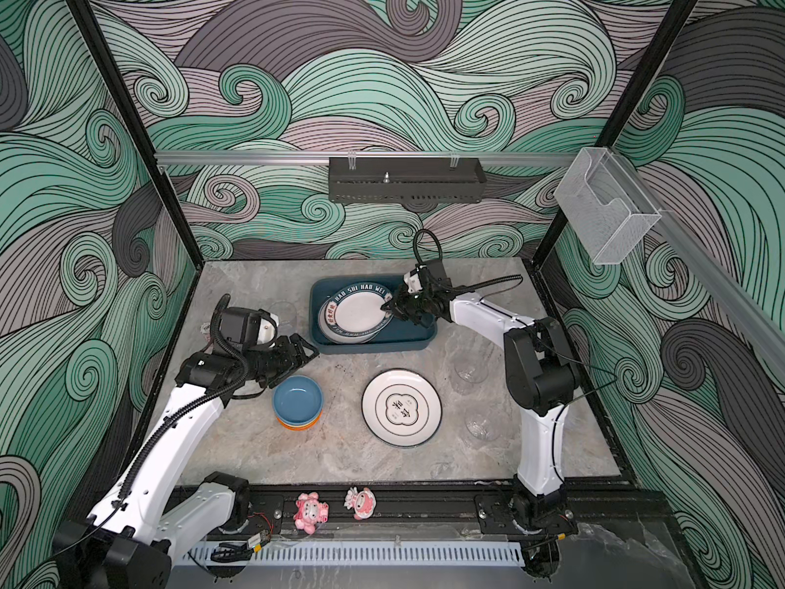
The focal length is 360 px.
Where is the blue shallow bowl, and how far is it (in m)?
(295, 401), 0.840 m
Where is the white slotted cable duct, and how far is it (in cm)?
(283, 553), 71.1 cm
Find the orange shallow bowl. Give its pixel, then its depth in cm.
(287, 425), 80.9 cm
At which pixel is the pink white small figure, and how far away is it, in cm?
(363, 503), 73.3 cm
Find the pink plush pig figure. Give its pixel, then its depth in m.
(310, 511), 0.722 m
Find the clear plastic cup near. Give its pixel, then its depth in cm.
(483, 425), 85.1 cm
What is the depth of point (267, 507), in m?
0.754
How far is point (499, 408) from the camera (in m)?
0.909
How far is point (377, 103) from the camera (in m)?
0.889
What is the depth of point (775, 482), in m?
0.579
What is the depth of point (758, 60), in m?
0.606
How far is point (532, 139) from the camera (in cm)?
96.7
